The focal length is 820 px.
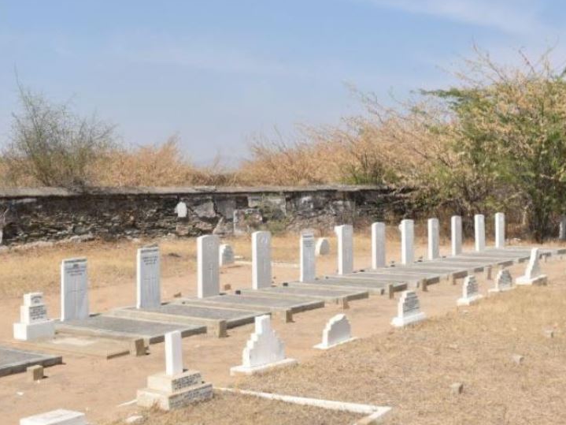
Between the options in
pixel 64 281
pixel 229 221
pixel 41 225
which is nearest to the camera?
pixel 64 281

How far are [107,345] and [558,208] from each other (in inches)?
625

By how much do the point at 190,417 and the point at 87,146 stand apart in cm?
1454

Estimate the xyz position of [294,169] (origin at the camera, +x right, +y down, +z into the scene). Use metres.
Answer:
(0.40, -1.44, 27.79)

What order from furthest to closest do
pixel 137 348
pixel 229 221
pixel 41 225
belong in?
pixel 229 221 → pixel 41 225 → pixel 137 348

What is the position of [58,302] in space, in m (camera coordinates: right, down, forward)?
(-3.44, 1.38, 12.51)

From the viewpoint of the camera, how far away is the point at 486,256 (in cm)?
1784

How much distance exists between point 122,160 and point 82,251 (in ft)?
23.3

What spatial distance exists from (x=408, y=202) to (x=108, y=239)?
405 inches

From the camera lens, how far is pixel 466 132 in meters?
22.7

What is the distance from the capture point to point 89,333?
380 inches

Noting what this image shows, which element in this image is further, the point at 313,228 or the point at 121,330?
the point at 313,228

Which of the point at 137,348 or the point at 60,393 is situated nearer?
the point at 60,393

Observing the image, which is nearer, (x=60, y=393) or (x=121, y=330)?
(x=60, y=393)

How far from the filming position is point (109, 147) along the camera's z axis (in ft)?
67.0

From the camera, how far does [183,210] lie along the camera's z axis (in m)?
20.3

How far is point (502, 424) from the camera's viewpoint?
5559 mm

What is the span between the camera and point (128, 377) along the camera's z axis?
300 inches

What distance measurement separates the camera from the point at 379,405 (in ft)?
20.1

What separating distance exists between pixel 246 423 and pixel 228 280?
9339mm

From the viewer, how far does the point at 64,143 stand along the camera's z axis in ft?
63.4

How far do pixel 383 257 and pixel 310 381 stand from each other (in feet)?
30.6

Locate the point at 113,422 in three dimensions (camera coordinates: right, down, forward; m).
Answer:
(-1.21, 1.49, 5.83)
